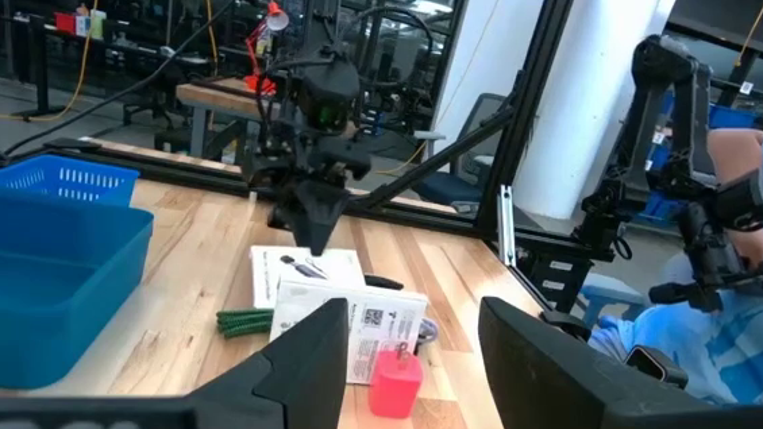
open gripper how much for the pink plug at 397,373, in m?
Best guess: 0.035 m.
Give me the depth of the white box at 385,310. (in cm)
About 33.1 cm from the camera.
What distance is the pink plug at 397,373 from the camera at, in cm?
About 32.6 cm.
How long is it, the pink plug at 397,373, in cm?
I'd put the pink plug at 397,373 at 5.4 cm.
